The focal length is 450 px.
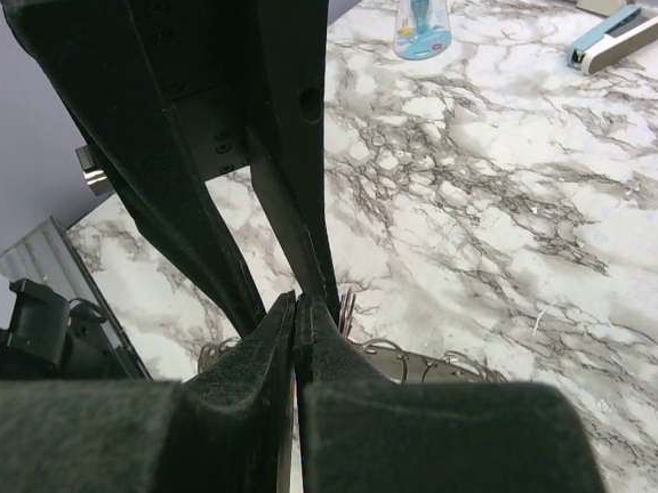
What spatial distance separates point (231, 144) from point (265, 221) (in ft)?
1.235

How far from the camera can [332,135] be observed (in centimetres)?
59.0

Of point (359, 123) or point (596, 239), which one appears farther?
point (359, 123)

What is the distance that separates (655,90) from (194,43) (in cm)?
55.6

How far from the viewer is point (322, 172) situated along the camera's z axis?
13.7 centimetres

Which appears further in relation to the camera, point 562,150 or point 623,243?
point 562,150

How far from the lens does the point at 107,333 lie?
0.512 metres

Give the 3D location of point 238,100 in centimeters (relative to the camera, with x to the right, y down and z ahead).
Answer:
(-3.0, -4.8, 14.7)

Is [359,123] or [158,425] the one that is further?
[359,123]

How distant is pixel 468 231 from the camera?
1.513 feet

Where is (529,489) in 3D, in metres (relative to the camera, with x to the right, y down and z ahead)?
(0.013, 0.016, 0.030)

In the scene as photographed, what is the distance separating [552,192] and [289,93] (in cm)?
41.5

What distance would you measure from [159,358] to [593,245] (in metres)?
0.447

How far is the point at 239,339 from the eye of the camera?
0.463 m

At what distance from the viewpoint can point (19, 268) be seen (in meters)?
0.613

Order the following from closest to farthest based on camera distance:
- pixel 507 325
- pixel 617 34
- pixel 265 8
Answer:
pixel 265 8, pixel 507 325, pixel 617 34

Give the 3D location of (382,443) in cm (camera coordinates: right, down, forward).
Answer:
(0.4, 1.4, 3.1)

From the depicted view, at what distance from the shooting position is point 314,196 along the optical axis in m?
0.138

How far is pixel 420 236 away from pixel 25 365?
384 millimetres

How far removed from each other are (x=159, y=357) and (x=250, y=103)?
407 millimetres

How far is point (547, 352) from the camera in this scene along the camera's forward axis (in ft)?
1.244

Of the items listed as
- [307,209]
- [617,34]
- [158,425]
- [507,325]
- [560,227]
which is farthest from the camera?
[617,34]

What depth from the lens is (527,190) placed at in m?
0.469
